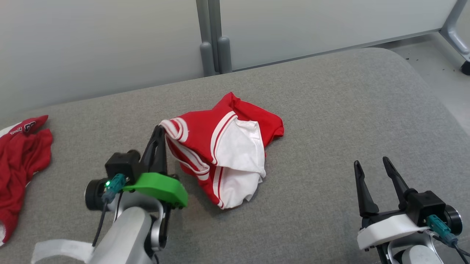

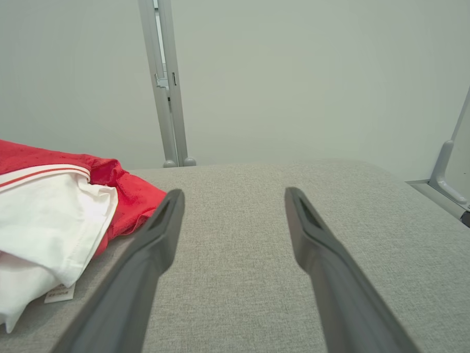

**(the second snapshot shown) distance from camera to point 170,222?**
3.6 in

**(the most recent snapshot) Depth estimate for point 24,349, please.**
7.4 in

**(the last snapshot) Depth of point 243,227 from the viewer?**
12.3 in

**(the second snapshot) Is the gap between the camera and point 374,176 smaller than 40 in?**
yes

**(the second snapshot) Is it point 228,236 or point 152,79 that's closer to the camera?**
point 228,236

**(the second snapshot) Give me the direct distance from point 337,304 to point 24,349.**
9.9 in

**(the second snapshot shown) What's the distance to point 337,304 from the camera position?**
2.6 in

